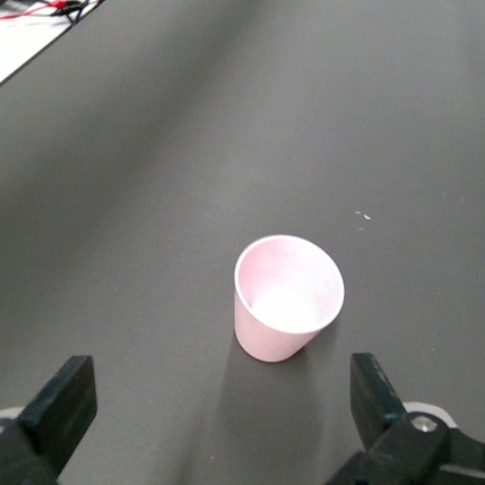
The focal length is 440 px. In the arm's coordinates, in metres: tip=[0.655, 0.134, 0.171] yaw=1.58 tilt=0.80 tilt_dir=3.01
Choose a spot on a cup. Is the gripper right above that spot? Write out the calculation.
Cup: pixel (286, 309)
Going straight down, the gripper lands at: (204, 471)
Gap right in the image: about 0.060 m
Gap up in the image: about 0.118 m
Image right, in the arm's axes = (cos(yaw), sin(yaw)) = (cos(1.58), sin(1.58)) = (-0.009, 1.000)
Image up, in the arm's axes = (-sin(yaw), cos(yaw)) = (-1.000, -0.009)
Move = gap right * image right + gap up * image up = 0.060 * (-0.009, 1.000) + 0.118 * (-1.000, -0.009) = (-0.119, 0.059) m
New position = tip + move = (0.655, 0.134) + (-0.119, 0.059) = (0.536, 0.193) m
Length of the move = sqrt((-0.119)^2 + 0.059^2) = 0.133 m
Lined up (within 0.02 m)? 0.133 >= 0.02, so no
